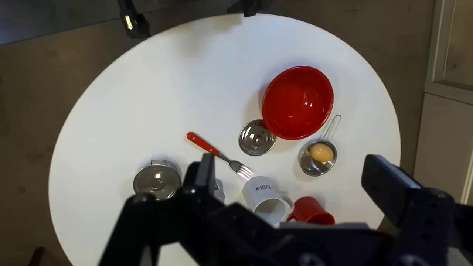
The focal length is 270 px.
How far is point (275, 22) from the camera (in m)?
0.561
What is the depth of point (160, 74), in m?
0.557
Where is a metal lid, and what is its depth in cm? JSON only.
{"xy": [257, 139], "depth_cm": 64.0}
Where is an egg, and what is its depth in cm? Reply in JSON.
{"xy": [320, 152], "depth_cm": 66.1}
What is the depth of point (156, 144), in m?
0.604
